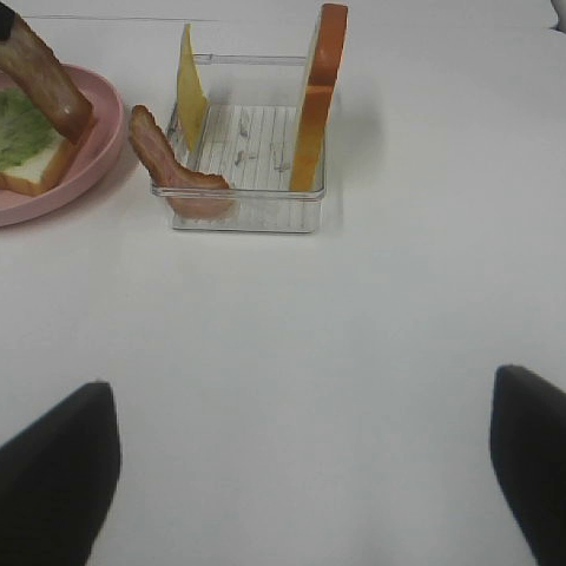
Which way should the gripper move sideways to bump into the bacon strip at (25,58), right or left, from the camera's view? left
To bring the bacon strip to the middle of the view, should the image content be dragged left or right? right
